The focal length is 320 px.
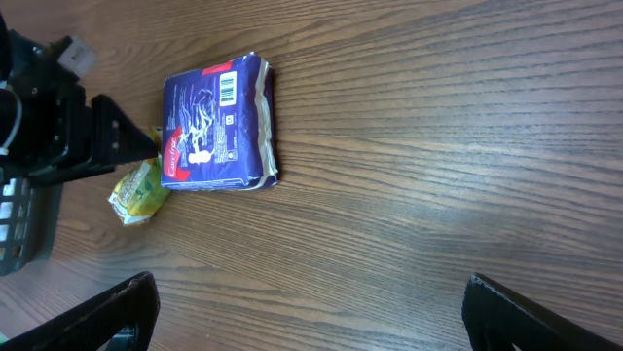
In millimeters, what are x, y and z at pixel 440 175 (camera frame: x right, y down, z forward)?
(111, 1, 265)

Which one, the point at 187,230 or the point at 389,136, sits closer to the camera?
the point at 389,136

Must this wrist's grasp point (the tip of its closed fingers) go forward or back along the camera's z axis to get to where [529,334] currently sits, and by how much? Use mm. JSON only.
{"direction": "back", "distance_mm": 28}

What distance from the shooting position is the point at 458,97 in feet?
0.857

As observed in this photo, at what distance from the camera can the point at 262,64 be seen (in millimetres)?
313

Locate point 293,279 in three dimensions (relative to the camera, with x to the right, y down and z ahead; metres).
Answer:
(-0.016, 0.108, 0.324)

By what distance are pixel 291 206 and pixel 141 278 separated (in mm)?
244

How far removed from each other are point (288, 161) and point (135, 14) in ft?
1.195

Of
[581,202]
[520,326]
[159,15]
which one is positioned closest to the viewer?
[520,326]

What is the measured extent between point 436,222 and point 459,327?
0.084 m

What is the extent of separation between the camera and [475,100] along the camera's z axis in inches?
10.04

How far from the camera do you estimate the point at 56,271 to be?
21.34 inches

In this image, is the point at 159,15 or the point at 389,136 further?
the point at 159,15

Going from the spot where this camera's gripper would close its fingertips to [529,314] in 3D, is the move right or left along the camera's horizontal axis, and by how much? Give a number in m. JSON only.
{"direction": "right", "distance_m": 0.048}

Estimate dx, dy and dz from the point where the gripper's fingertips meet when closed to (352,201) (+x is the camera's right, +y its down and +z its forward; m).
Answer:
(0.042, -0.009, 0.204)

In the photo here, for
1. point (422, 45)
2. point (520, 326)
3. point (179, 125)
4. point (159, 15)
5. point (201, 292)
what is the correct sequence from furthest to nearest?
1. point (159, 15)
2. point (201, 292)
3. point (179, 125)
4. point (422, 45)
5. point (520, 326)

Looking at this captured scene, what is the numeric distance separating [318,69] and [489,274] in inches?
9.44

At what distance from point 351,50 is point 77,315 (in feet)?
0.982

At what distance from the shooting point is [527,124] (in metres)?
0.237

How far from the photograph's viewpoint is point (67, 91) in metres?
0.258

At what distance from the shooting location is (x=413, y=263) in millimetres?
271

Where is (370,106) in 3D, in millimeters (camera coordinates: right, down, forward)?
(58, -63, 296)

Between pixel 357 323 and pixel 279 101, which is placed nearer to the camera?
pixel 357 323

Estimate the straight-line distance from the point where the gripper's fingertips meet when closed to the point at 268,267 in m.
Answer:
0.256

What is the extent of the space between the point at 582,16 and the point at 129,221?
480 mm

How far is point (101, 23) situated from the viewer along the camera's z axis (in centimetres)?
52.1

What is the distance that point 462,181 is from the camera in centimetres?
25.6
